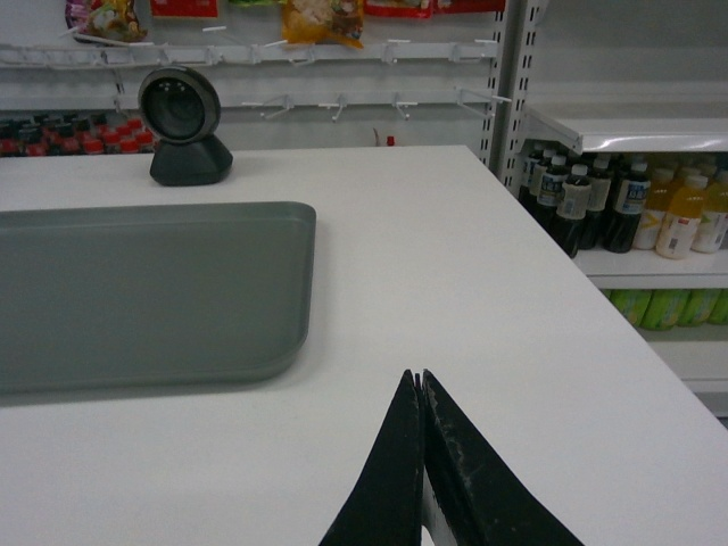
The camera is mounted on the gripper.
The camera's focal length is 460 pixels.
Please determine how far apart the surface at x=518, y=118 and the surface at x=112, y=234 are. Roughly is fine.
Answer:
40 in
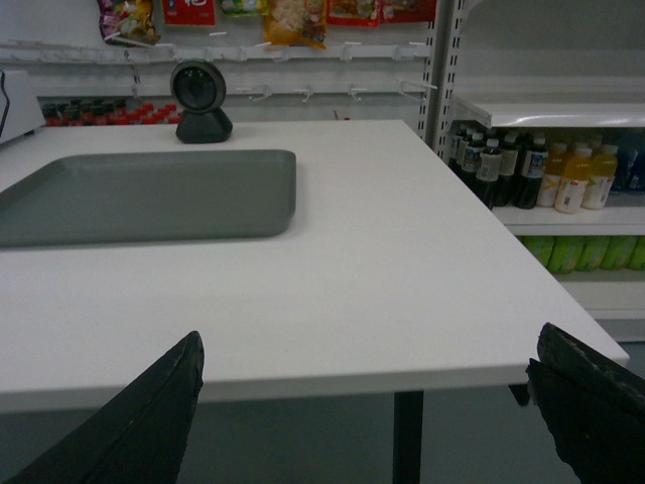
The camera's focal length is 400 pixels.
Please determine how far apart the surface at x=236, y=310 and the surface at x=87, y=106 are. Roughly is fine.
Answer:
47 in
